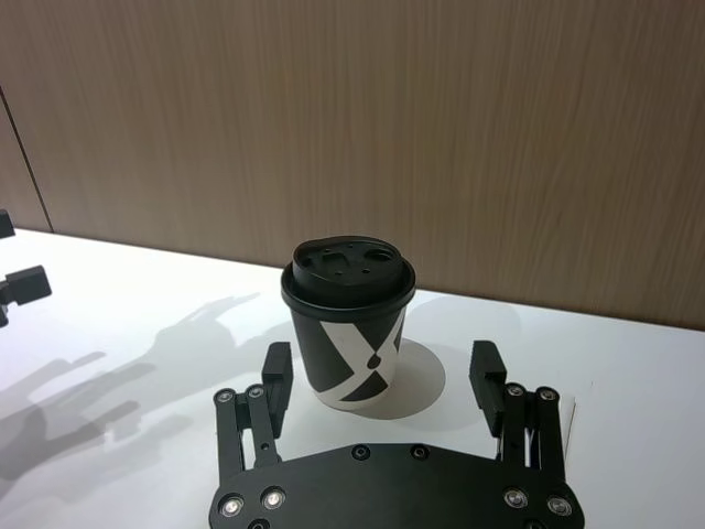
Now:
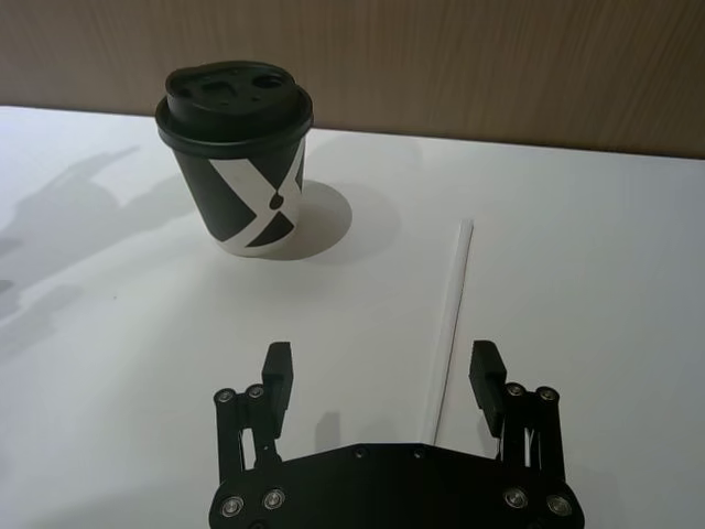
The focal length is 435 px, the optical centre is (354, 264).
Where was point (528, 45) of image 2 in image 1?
[631, 228]
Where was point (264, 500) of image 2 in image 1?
on the gripper
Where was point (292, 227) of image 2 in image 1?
[386, 386]
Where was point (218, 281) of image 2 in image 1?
[310, 431]
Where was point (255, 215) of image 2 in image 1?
[352, 372]
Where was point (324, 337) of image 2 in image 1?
hidden
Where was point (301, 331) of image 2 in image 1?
hidden
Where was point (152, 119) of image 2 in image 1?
[278, 274]
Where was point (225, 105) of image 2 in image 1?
[339, 275]
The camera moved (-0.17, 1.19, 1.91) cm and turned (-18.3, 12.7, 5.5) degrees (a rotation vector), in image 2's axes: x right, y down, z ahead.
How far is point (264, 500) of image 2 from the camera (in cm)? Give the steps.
In image 1: it moves with the camera, so can't triangulate
Depth ≈ 10.3 cm
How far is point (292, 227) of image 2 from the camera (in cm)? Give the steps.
In image 1: (386, 386)
Lens distortion: small
Without the rotation = (386, 386) rotated by (18.3, -12.7, -5.5) degrees = (294, 245)
Disparity in y = 245 − 227 = 18 px
Pixels from centre = 245 − 264 = -19 px
Depth = (focal length × move down − pixels from centre × move ahead) / disparity = (435 × 1.19 − (-19) × 1.91) / 18 = (517.65 − (-36.29)) / 18 = 553.94 / 18 = 30.8 cm
